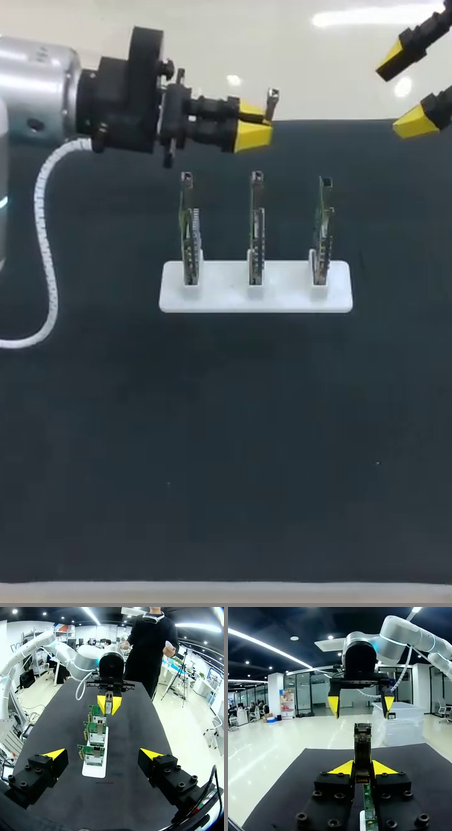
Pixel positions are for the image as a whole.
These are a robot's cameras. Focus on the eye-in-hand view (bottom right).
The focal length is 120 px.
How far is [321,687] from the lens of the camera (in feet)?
18.648

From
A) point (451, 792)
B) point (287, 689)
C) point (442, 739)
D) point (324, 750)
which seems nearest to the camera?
point (451, 792)

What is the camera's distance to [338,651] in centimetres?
405.4

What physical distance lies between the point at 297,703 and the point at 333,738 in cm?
370.2

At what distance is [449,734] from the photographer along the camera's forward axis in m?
2.291

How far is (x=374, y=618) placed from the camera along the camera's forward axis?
6.542 feet

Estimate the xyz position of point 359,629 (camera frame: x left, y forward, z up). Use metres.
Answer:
(-0.382, 2.510, 2.275)

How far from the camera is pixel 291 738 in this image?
121.00 inches

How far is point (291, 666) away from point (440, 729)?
6.640 m

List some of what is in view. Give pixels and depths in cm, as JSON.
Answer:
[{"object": "module", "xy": [363, 746], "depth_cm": 11.5}]

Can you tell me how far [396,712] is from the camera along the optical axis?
211.3 centimetres

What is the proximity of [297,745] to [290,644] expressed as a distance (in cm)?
292.3

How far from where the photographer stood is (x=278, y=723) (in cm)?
490.6

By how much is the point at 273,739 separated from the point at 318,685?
136.69 inches

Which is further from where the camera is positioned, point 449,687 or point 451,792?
point 449,687

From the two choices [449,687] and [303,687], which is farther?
[303,687]

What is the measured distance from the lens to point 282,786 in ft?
1.149

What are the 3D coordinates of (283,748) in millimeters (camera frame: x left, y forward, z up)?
(1289, 2491, -651)
